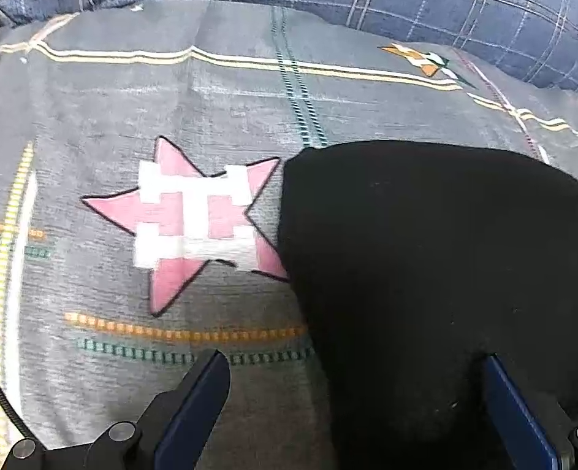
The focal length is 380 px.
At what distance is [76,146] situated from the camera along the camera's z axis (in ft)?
0.60

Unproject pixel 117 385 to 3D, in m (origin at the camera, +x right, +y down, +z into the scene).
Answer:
(-0.068, 0.055, 0.126)

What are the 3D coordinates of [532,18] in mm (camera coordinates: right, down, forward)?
(322, -318, 385)

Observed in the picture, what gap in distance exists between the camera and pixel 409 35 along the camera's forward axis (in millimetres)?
413

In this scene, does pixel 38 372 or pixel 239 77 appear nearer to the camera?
pixel 38 372

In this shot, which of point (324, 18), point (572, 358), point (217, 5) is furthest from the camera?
point (324, 18)

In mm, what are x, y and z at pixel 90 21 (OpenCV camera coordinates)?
(-197, -201, 280)

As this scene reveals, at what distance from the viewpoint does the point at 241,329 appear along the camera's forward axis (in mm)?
150

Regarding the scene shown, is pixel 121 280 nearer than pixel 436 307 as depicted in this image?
No

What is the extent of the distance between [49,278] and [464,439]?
0.18m

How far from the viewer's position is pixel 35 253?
0.487 ft

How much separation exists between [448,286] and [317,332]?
0.174ft

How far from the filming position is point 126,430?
0.07 m

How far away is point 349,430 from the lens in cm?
11.8

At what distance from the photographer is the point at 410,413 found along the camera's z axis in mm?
107

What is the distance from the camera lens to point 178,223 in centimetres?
17.1

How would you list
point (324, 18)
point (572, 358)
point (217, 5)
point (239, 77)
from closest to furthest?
point (572, 358) → point (239, 77) → point (217, 5) → point (324, 18)

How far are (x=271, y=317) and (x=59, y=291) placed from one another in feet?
0.31

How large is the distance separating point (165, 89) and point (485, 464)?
25.5 centimetres

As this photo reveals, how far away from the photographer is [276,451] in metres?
0.13

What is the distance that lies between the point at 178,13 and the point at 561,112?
46.5 centimetres

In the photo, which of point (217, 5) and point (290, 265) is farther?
point (217, 5)

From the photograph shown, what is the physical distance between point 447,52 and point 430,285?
38.3 cm
